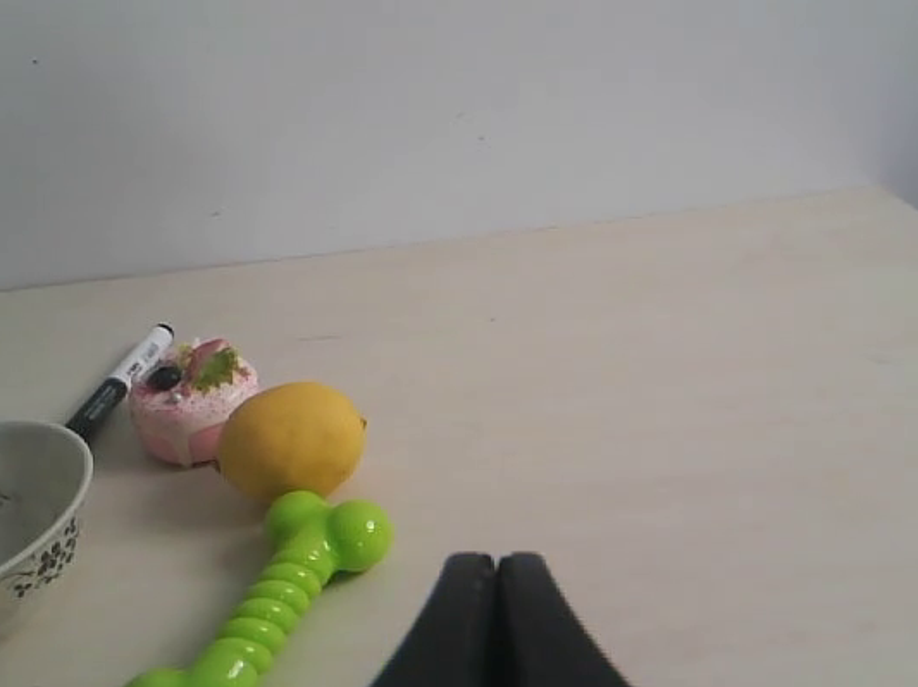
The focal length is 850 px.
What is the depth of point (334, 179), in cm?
64.7
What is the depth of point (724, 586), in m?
0.36
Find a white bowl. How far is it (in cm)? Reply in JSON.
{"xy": [14, 477], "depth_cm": 40.6}
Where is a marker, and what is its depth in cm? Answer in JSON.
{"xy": [95, 412], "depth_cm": 48.1}
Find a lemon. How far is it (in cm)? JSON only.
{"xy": [293, 438], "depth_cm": 38.6}
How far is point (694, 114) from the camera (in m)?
0.66
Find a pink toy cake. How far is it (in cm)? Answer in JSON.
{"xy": [186, 396], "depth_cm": 43.7}
